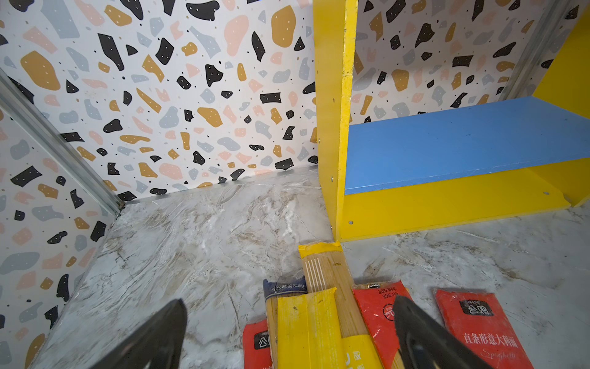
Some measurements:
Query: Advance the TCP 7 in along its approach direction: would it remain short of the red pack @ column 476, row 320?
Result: no
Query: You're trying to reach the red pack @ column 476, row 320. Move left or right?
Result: right
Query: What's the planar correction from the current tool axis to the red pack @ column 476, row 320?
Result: right: 10.5 in, down: 7.6 in
